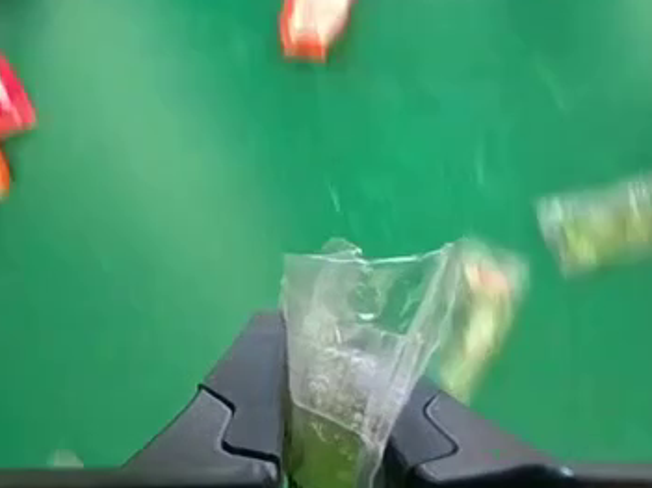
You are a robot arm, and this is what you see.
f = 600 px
farther from camera: point 528,60 or point 221,399? Reply in plain English.
Answer:
Between point 528,60 and point 221,399, the one lying at greater depth is point 528,60.
So how far away from us is point 630,197 in this picture? Reply in plain English.
Answer:
The distance between the lens and point 630,197 is 32.4 centimetres.
Find the depth of point 67,6. Reply in plain English.
Answer:
Looking through the camera, point 67,6 is about 44.1 centimetres away.
What's the range from the camera to point 591,199? Reply in plain English.
Answer:
As far as I can tell, point 591,199 is 32.7 centimetres from the camera.
What distance is point 307,77 from the camera at? Reply in plain English.
Answer:
Point 307,77 appears at a camera distance of 38.3 centimetres.
What distance is point 578,307 from the camera at? Reply in plain English.
Answer:
Relative to the camera, point 578,307 sits at a depth of 31.0 centimetres.
